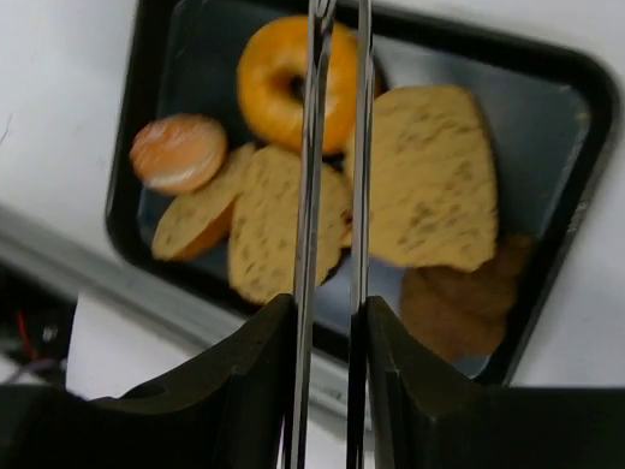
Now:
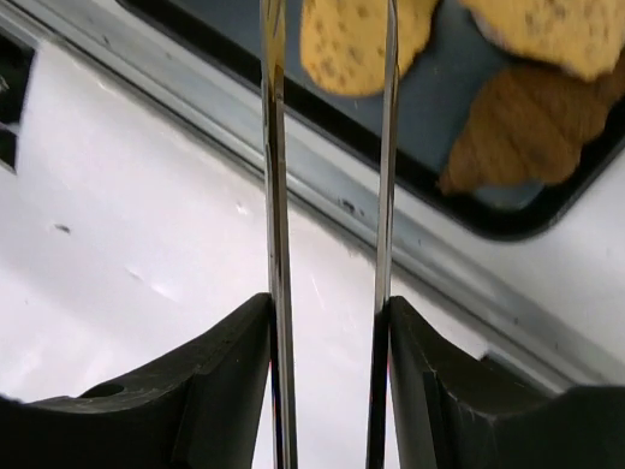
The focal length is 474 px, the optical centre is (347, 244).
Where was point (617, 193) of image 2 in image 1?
[559, 350]
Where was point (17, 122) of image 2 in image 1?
[66, 357]
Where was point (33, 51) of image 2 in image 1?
[75, 300]
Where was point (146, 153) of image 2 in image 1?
[160, 370]
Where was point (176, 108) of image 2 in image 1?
[181, 329]
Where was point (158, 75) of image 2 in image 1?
[166, 304]
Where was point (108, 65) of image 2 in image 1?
[130, 303]
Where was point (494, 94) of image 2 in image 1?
[407, 290]
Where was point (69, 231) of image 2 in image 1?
hidden
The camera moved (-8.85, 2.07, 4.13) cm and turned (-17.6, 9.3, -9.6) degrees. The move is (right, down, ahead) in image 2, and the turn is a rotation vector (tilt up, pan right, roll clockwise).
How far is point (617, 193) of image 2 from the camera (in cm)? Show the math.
In image 1: (559, 350)
Lens distortion: small
With the camera's turn undone = (559, 350) rotated by (17.6, -9.3, 9.6) degrees = (461, 226)
Parallax in x = 461 - 617 = -156 px
Pixels from centre = 461 - 347 = 114 px
Depth = (focal length * move right - pixels from centre * move ahead) / parallax = (474 * (-8.85) - 114 * 4.13) / (-156) = (-4194.9 - 470.82) / (-156) = -4665.72 / (-156) = 29.9 cm
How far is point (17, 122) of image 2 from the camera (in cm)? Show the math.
In image 1: (66, 357)
Lens distortion: small
With the camera's turn undone = (66, 357) rotated by (17.6, -9.3, 9.6) degrees = (-51, 154)
Parallax in x = -51 - 17 = -68 px
Pixels from centre = -51 - 347 = -398 px
Depth = (focal length * move right - pixels from centre * move ahead) / parallax = (474 * (-8.85) - (-398) * 4.13) / (-68) = (-4194.9 - (-1643.74)) / (-68) = -2551.16 / (-68) = 37.5 cm
